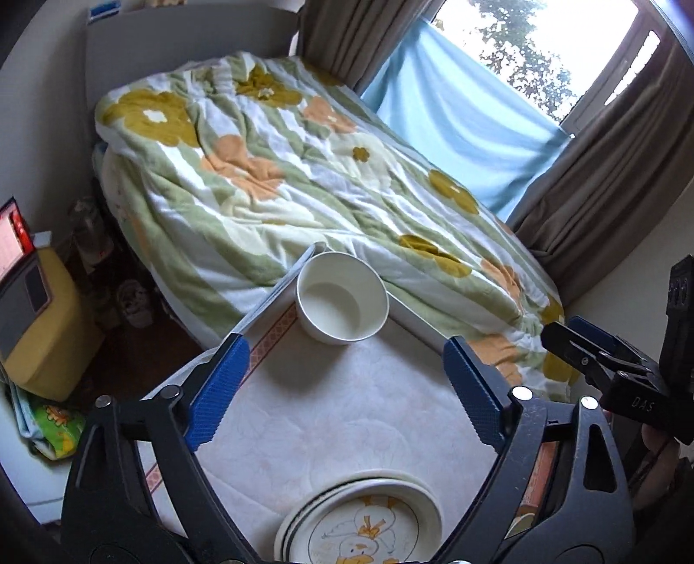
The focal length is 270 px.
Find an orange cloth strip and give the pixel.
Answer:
[538, 490]

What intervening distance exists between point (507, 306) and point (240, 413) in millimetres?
799

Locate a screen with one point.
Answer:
(10, 237)

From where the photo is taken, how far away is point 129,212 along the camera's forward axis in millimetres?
457

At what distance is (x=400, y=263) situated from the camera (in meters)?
0.69

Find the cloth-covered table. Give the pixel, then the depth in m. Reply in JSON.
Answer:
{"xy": [347, 417], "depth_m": 0.289}

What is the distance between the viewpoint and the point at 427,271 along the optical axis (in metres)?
0.69

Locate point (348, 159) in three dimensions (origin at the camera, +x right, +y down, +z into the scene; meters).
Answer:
(0.001, -0.411, 0.938)

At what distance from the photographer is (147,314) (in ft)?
2.73

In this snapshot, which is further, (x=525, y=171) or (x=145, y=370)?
(x=525, y=171)

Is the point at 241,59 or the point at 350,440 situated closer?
the point at 350,440

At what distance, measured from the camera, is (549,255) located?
3.935 feet

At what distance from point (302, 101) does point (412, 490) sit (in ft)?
4.23

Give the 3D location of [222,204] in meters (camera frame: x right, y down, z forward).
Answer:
(-0.307, -0.162, 0.592)

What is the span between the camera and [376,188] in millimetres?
915

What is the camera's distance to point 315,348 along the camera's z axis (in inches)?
12.71

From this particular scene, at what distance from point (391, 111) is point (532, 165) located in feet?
2.92

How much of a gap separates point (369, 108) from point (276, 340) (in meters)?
1.45

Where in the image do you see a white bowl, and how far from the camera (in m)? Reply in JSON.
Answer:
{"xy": [342, 303], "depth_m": 0.369}

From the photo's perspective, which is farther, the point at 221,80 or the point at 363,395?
the point at 221,80

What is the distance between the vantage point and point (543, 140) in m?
1.06
